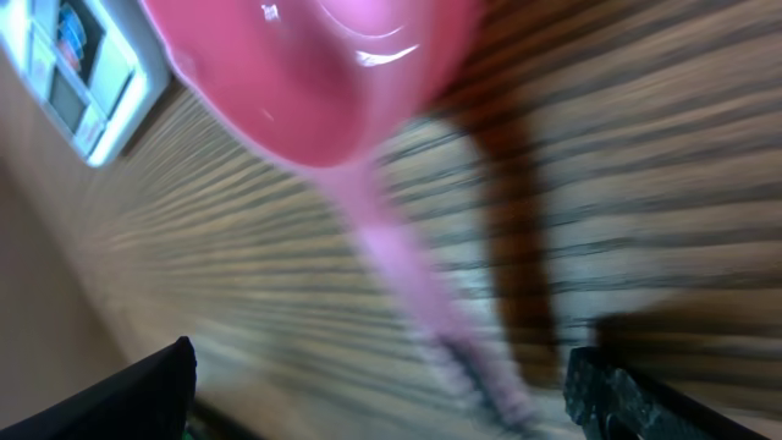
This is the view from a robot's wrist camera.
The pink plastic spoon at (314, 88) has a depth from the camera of 10.7 cm.
